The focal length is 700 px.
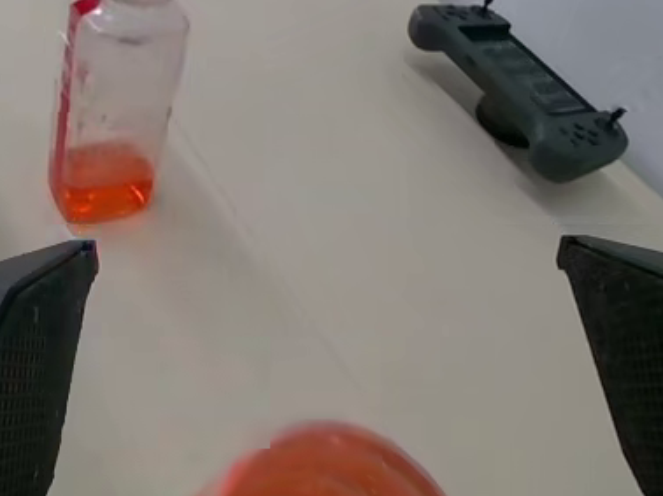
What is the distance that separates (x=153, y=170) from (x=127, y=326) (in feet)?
0.32

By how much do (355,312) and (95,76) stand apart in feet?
0.66

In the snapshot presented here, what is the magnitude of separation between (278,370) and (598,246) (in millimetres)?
283

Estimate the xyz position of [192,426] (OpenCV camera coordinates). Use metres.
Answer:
(-0.065, 0.084, 0.325)

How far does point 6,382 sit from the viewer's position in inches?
2.69

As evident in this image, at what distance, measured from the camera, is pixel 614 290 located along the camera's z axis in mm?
94

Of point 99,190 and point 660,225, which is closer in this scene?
point 99,190

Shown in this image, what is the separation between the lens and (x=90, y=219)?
384 millimetres

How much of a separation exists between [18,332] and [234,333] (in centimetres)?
30.6

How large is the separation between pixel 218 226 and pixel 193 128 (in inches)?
3.65

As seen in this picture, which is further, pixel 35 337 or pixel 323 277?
pixel 323 277

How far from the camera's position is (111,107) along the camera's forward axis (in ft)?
1.08

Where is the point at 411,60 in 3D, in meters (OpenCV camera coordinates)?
(0.075, -0.177, 0.649)

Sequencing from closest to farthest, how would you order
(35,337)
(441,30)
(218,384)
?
(35,337) < (218,384) < (441,30)

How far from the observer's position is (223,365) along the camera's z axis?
0.36 meters

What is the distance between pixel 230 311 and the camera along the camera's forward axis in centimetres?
38.5

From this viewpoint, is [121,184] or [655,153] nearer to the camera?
[121,184]

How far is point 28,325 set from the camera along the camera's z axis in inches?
2.96

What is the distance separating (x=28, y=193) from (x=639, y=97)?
1.730 feet

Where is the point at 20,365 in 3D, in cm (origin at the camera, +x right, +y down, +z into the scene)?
(-3.3, 1.3, 7.2)

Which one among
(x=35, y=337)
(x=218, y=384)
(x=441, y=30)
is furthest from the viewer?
(x=441, y=30)

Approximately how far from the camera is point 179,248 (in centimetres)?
40.0

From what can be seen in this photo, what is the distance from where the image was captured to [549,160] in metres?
0.53
